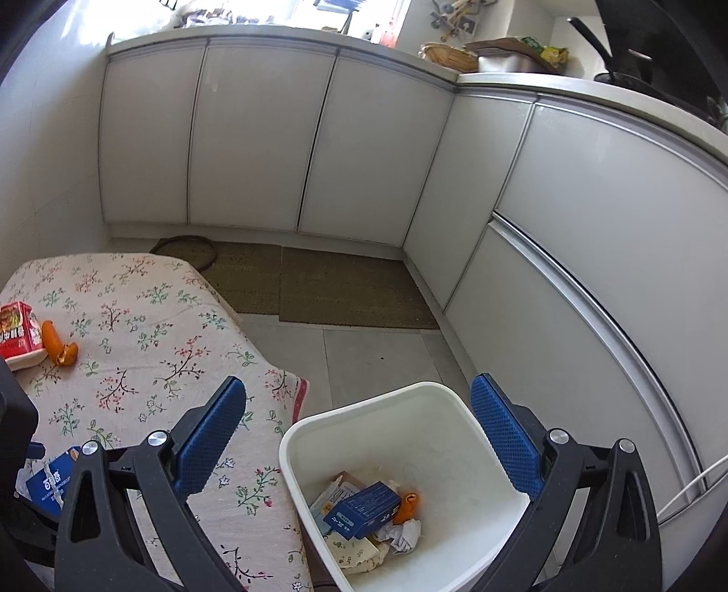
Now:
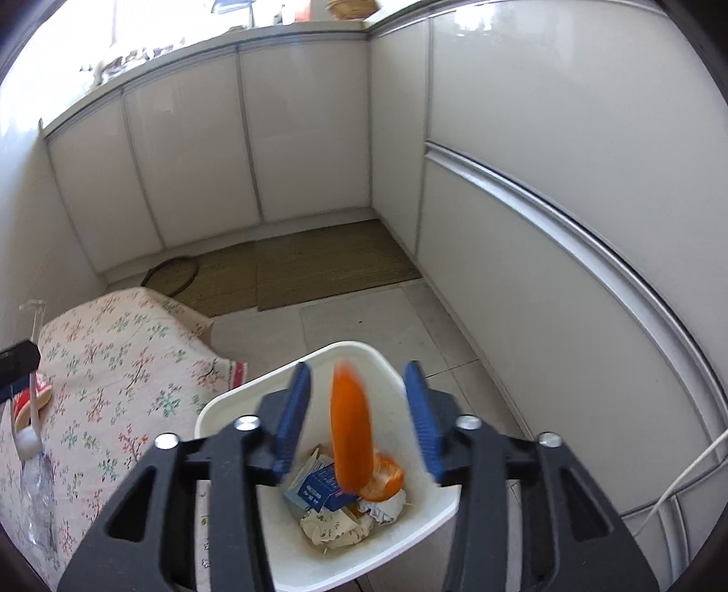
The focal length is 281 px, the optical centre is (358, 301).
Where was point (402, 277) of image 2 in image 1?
[422, 325]
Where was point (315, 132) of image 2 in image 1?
[378, 162]
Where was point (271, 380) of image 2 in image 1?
[362, 409]
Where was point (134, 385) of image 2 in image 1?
[178, 378]
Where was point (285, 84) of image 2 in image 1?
[368, 105]
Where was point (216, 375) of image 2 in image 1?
[285, 389]
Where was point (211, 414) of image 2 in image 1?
[296, 436]
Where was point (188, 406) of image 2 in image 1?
[264, 422]
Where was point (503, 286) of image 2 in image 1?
[535, 357]
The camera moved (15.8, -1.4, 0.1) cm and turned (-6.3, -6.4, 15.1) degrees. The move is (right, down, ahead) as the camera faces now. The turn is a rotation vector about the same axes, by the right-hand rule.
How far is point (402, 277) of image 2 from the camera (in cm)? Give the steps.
Match in image 1: (422, 325)
Lens distortion: small
Corrected for the turn = (422, 325) rotated by (6.3, 6.4, -15.1) degrees = (456, 272)
Shift in x = 456 − 402 = 54 px
Pixels from centre = 456 − 358 = 98 px
Depth = (focal length × move right − pixels from centre × move ahead) ÷ shift = (281 × 15.8 − 98 × 0.1) ÷ 54 = (4439.8 − 9.8) ÷ 54 = 4430 ÷ 54 = 82.0 cm
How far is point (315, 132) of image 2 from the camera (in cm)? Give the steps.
Match in image 1: (378, 162)
Lens distortion: too large to triangulate
Depth by eye ≈ 76.5 cm
